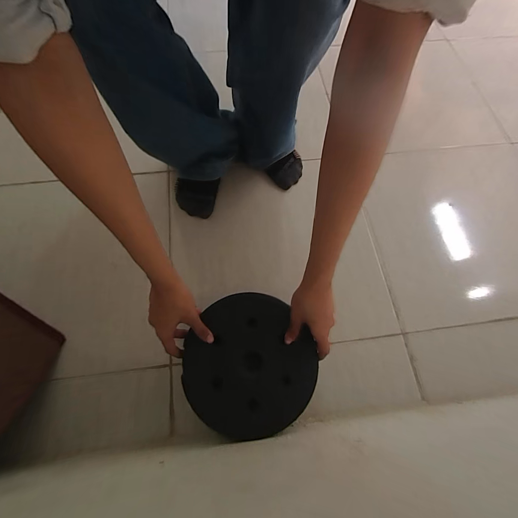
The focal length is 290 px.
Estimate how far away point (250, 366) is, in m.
0.399
